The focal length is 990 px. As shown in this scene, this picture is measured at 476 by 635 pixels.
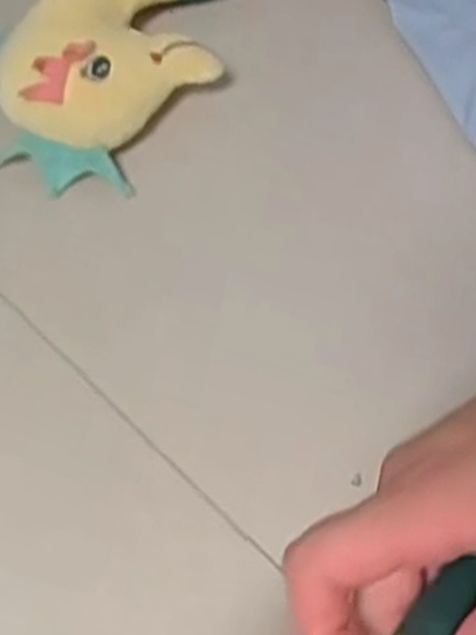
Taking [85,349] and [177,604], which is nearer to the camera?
[177,604]

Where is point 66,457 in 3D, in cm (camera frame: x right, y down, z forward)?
(-10.4, 8.5, 60.6)

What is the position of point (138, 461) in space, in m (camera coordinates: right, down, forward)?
(-0.060, 0.088, 0.602)

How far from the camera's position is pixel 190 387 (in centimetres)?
62.4

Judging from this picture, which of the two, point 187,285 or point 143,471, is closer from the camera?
point 143,471

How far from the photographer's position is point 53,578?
1.857 feet

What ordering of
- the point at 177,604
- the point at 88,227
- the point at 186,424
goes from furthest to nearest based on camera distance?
the point at 88,227
the point at 186,424
the point at 177,604

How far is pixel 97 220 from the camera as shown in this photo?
0.689m

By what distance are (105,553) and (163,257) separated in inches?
8.04

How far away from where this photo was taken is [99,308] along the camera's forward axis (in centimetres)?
65.0

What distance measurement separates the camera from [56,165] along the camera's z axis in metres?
0.692

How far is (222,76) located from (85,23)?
10.6 cm

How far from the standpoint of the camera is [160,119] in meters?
0.715

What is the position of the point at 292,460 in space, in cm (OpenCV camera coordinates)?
(3.4, 8.7, 60.3)

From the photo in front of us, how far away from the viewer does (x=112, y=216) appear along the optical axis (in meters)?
0.691

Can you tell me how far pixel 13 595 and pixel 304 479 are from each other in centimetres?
18.0

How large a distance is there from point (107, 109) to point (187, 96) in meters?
0.063

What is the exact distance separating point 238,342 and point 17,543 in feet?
0.607

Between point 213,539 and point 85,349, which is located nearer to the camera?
point 213,539

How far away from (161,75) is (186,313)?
0.182 m

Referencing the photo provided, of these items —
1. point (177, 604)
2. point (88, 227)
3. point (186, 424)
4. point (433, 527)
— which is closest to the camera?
point (433, 527)

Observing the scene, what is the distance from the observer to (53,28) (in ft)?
2.351

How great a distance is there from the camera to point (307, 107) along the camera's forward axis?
2.415 ft
